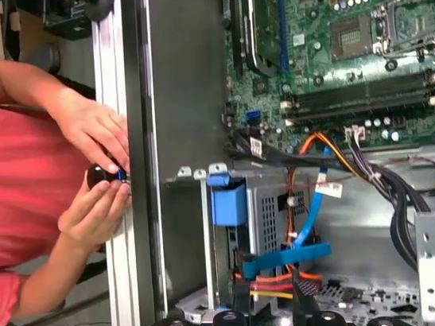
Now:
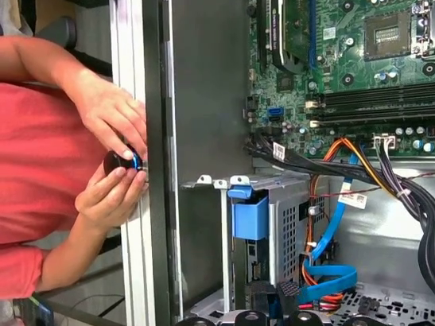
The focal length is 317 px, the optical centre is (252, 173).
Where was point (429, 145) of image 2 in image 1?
[396, 134]
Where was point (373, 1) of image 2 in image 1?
[336, 9]
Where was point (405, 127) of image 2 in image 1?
[373, 119]
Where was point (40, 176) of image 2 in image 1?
[23, 197]
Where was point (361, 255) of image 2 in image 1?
[343, 248]
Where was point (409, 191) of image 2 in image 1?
[379, 174]
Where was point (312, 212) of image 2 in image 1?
[291, 203]
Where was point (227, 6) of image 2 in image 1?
[202, 18]
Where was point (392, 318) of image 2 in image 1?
[375, 303]
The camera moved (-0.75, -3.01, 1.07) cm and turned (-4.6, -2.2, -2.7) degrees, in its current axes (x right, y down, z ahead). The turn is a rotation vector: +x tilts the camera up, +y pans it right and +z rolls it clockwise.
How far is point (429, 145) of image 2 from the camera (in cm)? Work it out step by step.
Same point in image 1: (396, 134)
Lens distortion: small
With the camera's turn undone = (396, 134) rotated by (4.6, 2.2, 2.7) degrees = (415, 114)
Shift in y = 114 - 145 = -31 px
Pixels from centre = 114 - 173 = -59 px
Depth = (focal length · move down - pixels from centre · move ahead) / shift = (317 · (-3.01) - (-59) · 1.07) / (-31) = (-954.17 - (-63.13)) / (-31) = -891.04 / (-31) = 28.7 cm
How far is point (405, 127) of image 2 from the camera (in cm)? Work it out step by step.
Same point in image 1: (373, 119)
Lens distortion: small
With the camera's turn undone = (373, 119) rotated by (4.6, 2.2, 2.7) degrees = (392, 98)
Shift in y = 98 - 127 = -29 px
Pixels from centre = 98 - 173 = -75 px
Depth = (focal length · move down - pixels from centre · move ahead) / shift = (317 · (-3.01) - (-75) · 1.07) / (-29) = (-954.17 - (-80.25)) / (-29) = -873.92 / (-29) = 30.1 cm
